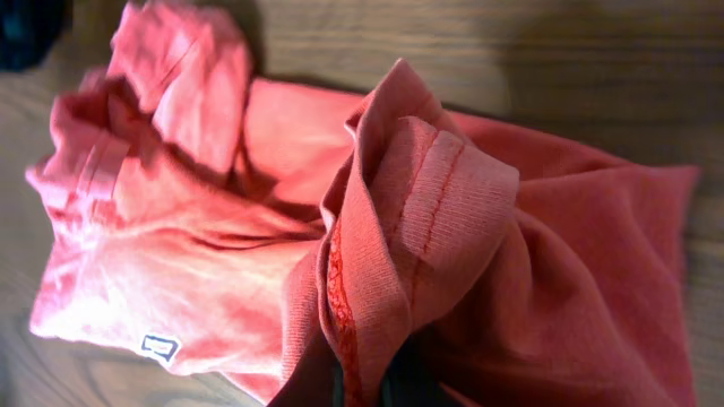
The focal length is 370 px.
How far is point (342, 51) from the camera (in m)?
0.22
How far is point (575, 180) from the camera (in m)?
0.16
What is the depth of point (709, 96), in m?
0.16
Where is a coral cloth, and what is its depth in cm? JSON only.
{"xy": [277, 210], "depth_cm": 22.6}
